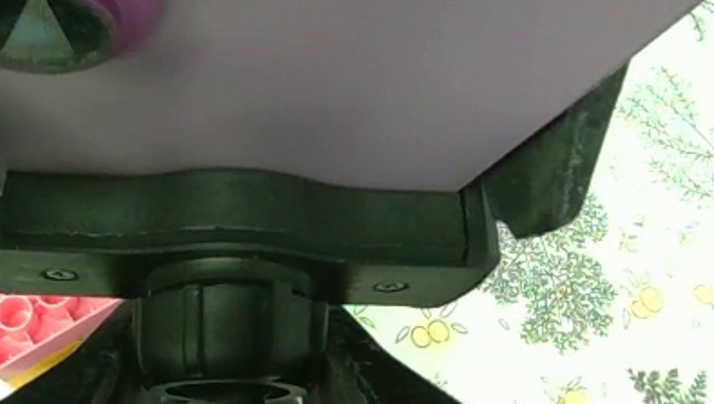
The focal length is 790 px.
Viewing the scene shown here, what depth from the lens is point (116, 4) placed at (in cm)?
6.3

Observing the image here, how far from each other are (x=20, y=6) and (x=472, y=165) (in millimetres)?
61

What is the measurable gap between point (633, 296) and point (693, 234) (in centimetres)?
4.4

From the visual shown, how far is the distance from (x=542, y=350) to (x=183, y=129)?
0.911ft

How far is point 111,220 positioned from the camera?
0.314 ft

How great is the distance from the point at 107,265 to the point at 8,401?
0.070 ft

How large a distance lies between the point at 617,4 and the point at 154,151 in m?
0.052

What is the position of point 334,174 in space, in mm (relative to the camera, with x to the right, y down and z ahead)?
(-3, -4, 103)

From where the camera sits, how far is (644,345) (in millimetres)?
350

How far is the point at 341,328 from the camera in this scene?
0.119 meters

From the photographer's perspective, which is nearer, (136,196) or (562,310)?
(136,196)

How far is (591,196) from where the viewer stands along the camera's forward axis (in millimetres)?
374

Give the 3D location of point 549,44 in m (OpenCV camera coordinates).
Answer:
(0.018, -0.015, 0.078)

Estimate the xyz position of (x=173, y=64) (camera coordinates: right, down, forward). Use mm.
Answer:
(-18, -14, 75)

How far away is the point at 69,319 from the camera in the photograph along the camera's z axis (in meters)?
0.264

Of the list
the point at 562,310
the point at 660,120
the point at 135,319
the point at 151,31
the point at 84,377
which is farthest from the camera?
the point at 660,120

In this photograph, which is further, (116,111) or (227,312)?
(227,312)

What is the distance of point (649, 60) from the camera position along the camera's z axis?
16.24 inches

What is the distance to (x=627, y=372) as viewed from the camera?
34.3cm

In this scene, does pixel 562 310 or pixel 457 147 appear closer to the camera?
pixel 457 147

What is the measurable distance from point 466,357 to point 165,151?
10.17 inches

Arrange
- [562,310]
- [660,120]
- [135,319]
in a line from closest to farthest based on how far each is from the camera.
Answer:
[135,319]
[562,310]
[660,120]

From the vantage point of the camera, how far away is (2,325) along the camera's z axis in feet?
0.848
